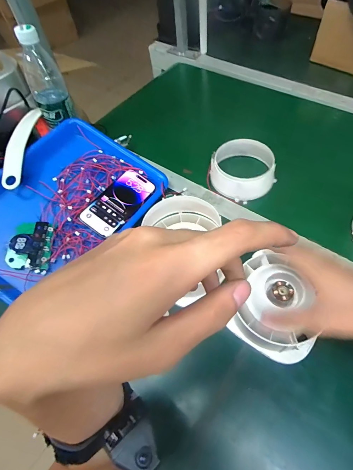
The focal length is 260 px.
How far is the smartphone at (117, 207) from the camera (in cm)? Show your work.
Edge pixels: (91, 228), (145, 177)
Real span parallel to the image plane ≈ 14.2 cm
Apparent span = sqrt((145 - 91)^2 + (228 - 177)^2) = 74 px
Distance = focal length * real span / apparent span = 260 * 14.2 / 74 = 49.9 cm
